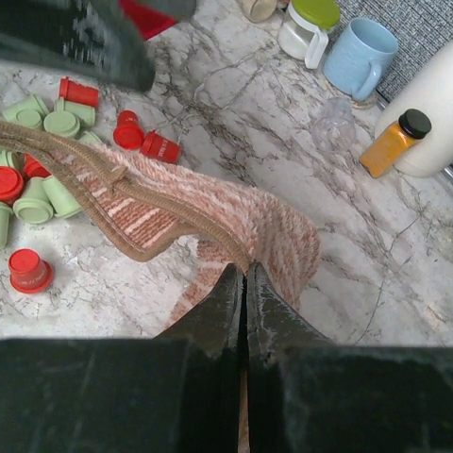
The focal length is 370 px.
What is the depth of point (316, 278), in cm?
46.5
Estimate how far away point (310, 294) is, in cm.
45.2
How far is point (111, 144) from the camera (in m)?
0.459
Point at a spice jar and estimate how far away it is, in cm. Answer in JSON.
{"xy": [413, 125], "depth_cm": 48.8}
